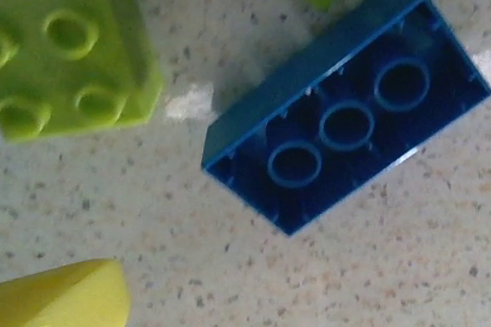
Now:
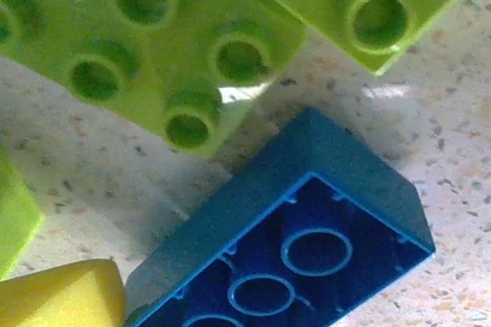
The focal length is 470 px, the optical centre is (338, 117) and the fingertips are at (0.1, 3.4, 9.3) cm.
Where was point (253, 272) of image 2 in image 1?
[347, 100]
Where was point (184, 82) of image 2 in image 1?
out of view
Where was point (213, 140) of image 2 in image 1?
out of view
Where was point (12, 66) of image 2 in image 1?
out of view
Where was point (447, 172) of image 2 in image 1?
out of view
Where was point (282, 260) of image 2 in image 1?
[373, 89]
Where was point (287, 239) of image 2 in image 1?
[382, 69]
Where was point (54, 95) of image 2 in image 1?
out of view
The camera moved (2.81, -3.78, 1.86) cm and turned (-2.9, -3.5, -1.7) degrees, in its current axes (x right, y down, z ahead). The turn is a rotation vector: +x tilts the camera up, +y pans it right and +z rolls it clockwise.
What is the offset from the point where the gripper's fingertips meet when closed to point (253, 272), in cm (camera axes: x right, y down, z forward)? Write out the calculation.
Match in image 1: (347, 100)
Lens distortion: small
Without the rotation = (347, 100) rotated by (2.9, 3.5, 1.7) degrees = (377, 77)
Parallax in y = 77 - 272 = -195 px
Pixels from centre = 77 - 117 = -40 px
Depth = (focal length * move down - pixels from centre * move ahead) / parallax = (470 * (-3.78) - (-40) * 1.86) / (-195) = (-1776.6 - (-74.4)) / (-195) = -1702.2 / (-195) = 8.7 cm
Right of the camera = (x - centre x) * depth / focal length = (253 - 338) * 8.7 / 470 = -1.6 cm
Down from the camera = (y - centre y) * depth / focal length = (272 - 117) * 8.7 / 470 = 2.9 cm
From the fingertips = (right, down, depth) - fingertips = (-1.6, 2.9, 8.7) - (0.1, 3.4, 9.3) = (-1.7, -0.5, -0.6) cm
Between the fingers? yes
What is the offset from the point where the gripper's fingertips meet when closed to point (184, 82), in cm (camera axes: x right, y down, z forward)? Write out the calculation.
Match in image 1: out of view, so can't triangulate
Depth by eye: about 7.6 cm
Right of the camera = (x - centre x) * depth / focal length = (184 - 338) * 7.6 / 470 = -2.5 cm
Down from the camera = (y - centre y) * depth / focal length = (82 - 117) * 7.6 / 470 = -0.6 cm
From the fingertips = (right, down, depth) - fingertips = (-2.5, -0.6, 7.6) - (0.1, 3.4, 9.3) = (-2.6, -4.0, -1.7) cm
Between the fingers? no
